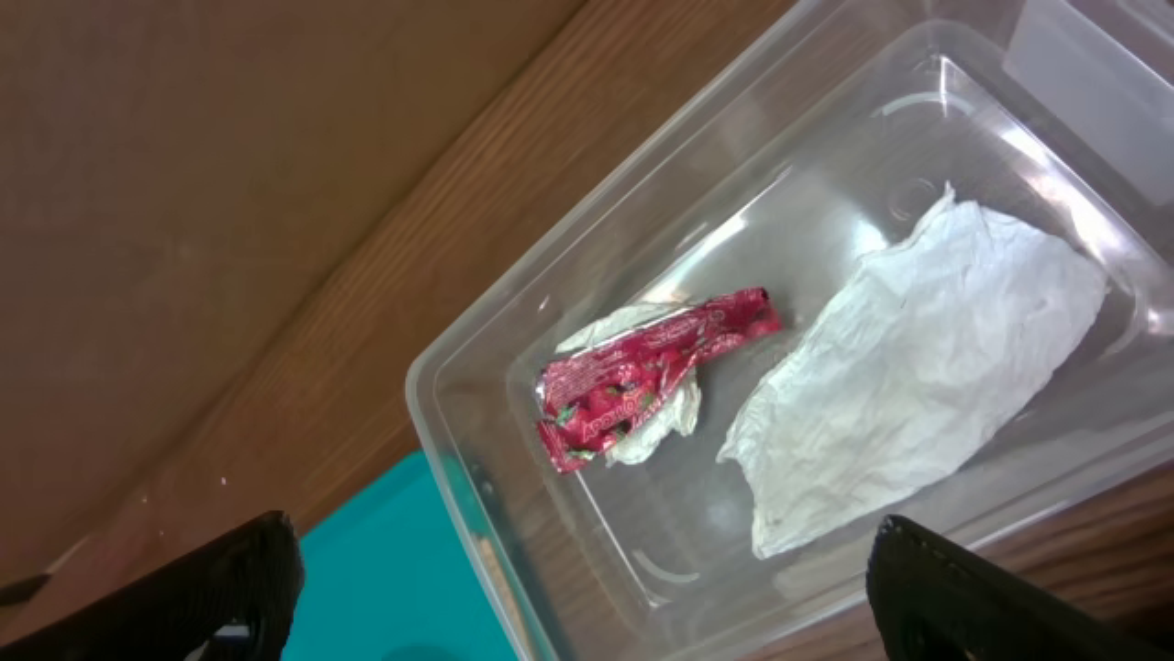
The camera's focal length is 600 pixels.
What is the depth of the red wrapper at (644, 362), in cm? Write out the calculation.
True size ~ 13.3 cm
Edges: (540, 432), (756, 288)
Size in pixels = sqrt((756 - 540)**2 + (432 - 288)**2) = 260 px
Distance from the camera = focal length * true size / size in pixels = 600 * 13.3 / 260 = 30.7 cm
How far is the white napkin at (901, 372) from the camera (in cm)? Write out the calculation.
True size ~ 17.7 cm
Edges: (755, 520), (1041, 233)
Size in pixels = sqrt((1041 - 755)**2 + (520 - 233)**2) = 405 px
Distance from the camera = focal length * true size / size in pixels = 600 * 17.7 / 405 = 26.2 cm
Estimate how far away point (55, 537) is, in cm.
70.6
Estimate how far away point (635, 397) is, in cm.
31.1
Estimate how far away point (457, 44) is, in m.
0.380
